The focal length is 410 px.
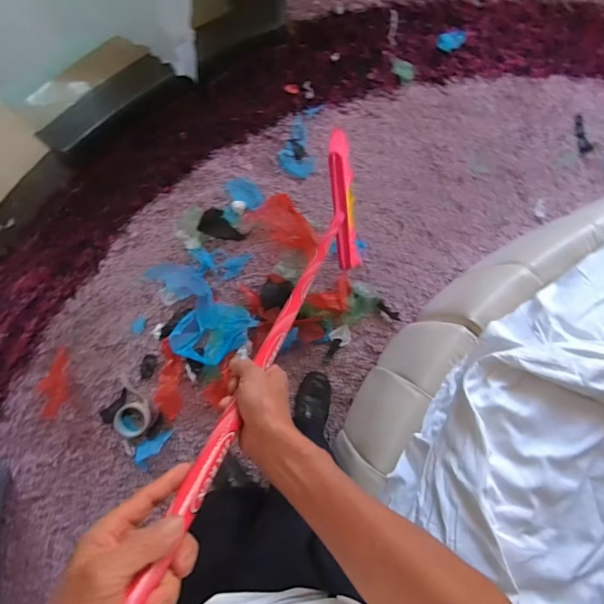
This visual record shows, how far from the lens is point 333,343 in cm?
117.3

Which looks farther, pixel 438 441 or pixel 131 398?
pixel 131 398

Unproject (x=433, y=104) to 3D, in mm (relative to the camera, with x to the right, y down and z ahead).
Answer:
(392, -589, 1218)

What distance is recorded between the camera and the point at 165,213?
116.4cm

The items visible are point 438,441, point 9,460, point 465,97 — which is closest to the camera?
point 438,441

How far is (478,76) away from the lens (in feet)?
4.084

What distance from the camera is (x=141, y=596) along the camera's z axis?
271 mm

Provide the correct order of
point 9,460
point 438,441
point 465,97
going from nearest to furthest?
point 438,441 → point 9,460 → point 465,97

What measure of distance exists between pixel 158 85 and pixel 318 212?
0.556 m

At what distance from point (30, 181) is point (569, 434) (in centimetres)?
138.8

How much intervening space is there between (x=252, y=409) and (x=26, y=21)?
0.720 metres

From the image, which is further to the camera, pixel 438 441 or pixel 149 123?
pixel 149 123

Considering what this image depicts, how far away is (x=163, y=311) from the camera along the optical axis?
3.793 ft

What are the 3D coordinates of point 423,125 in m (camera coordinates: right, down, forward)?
(0.362, -0.526, 1.223)

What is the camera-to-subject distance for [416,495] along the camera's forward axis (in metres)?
0.749

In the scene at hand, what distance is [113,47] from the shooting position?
0.918 m

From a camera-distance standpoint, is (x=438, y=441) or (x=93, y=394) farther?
(x=93, y=394)

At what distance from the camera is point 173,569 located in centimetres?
29.5

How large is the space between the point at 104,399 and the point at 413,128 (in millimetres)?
1182

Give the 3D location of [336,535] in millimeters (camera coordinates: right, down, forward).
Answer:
(29, 198, 348)

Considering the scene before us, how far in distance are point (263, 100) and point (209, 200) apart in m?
0.325

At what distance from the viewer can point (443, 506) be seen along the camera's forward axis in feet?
2.243

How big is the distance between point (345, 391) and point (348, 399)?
0.023 meters
